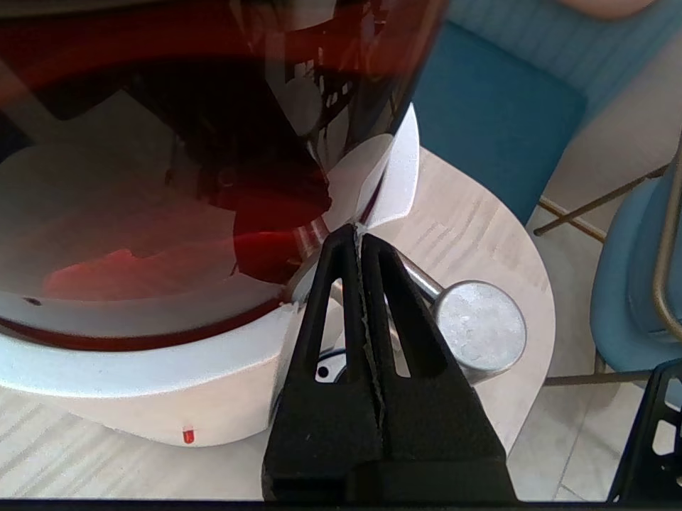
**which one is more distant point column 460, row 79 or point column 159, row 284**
point column 460, row 79

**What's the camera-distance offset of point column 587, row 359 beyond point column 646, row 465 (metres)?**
0.775

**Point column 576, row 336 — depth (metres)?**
1.240

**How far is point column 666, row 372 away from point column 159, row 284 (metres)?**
0.530

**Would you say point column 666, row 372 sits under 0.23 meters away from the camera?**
no

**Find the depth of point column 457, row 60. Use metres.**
1.031

